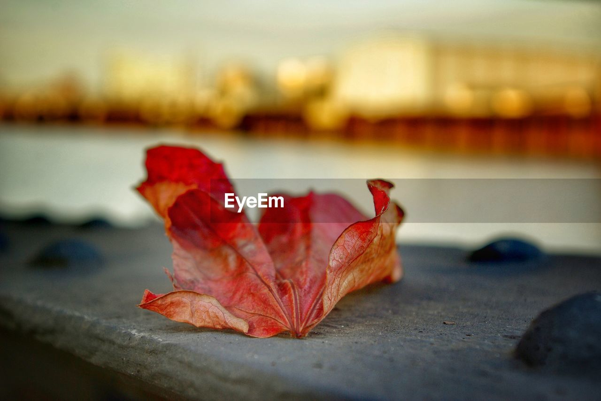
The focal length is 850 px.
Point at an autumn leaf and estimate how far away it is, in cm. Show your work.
Location: (262, 252)
Edge pixels: (168, 236), (401, 270)
Size in pixels = √((401 − 168)² + (270 − 236)²) = 235 px
Actual size ≈ 7.0 cm
Distance from the camera = focal length × actual size / size in pixels = 850 × 7.0 / 235 = 25.3 cm
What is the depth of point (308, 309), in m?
0.238
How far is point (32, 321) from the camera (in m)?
0.278
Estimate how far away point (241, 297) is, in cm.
24.4
